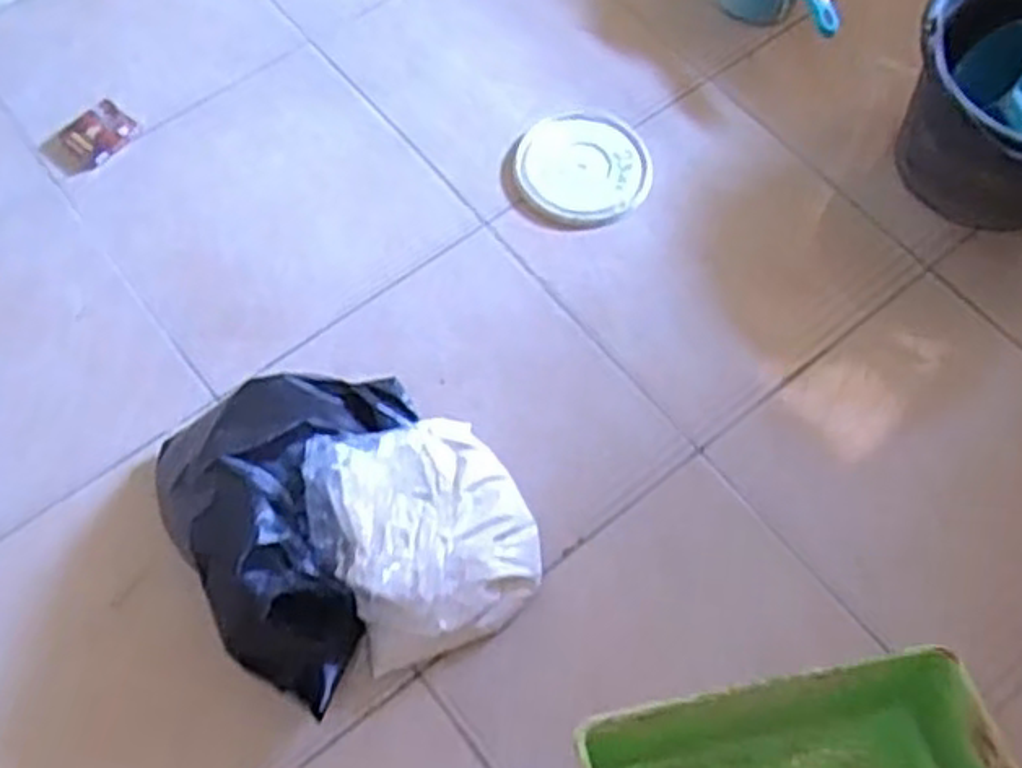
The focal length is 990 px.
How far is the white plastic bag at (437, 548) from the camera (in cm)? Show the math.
Opposite edges: (326, 437), (429, 660)
Physical size ≈ 25.9 cm
Apparent size = sqrt((429 - 326)^2 + (660 - 437)^2) = 246 px
Depth = focal length * physical size / apparent size = 990 * 25.9 / 246 = 104.2 cm
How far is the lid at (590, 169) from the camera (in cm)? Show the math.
Opposite edges: (510, 169), (653, 169)
Physical size ≈ 18.6 cm
Apparent size = 653 - 510 = 143 px
Depth = focal length * physical size / apparent size = 990 * 18.6 / 143 = 128.8 cm
